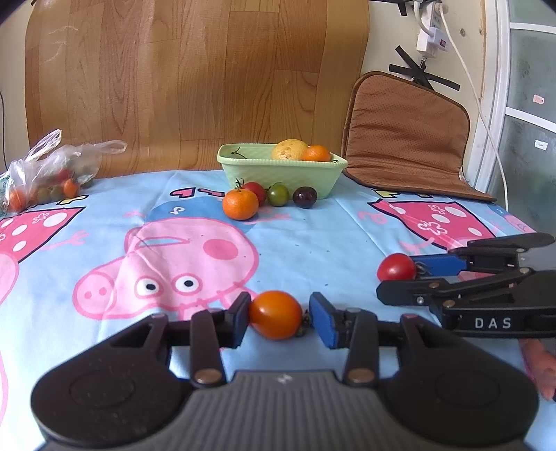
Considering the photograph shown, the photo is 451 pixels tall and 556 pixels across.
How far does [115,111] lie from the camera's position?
1.270 ft

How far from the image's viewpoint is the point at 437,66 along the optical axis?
0.437m

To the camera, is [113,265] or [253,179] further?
[253,179]

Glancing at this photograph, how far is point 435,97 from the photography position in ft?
1.528

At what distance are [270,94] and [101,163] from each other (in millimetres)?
353

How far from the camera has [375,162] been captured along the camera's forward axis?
0.518 meters

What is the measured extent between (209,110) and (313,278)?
39.5 cm

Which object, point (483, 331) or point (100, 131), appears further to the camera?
point (100, 131)

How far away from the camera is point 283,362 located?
0.438 feet

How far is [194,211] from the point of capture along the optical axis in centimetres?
28.4

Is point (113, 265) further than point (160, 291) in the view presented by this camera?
Yes

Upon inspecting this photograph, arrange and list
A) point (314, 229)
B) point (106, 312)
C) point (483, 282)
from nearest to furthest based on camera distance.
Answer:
point (483, 282), point (106, 312), point (314, 229)

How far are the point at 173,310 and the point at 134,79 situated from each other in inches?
18.09

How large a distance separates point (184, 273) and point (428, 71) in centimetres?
64.8

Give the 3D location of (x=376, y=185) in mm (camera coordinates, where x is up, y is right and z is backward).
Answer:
(91, 156, -412)

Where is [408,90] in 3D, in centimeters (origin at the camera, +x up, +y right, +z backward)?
(32.6, 27.3, -45.0)

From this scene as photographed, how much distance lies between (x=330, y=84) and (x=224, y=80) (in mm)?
205

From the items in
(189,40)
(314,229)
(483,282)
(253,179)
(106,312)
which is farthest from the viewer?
(189,40)

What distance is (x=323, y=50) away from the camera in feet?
1.269

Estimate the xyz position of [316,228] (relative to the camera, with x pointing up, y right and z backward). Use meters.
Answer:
(0.011, 0.034, -0.268)

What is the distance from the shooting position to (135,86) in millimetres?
371

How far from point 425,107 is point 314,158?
0.350m

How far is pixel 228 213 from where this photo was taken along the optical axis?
0.867ft
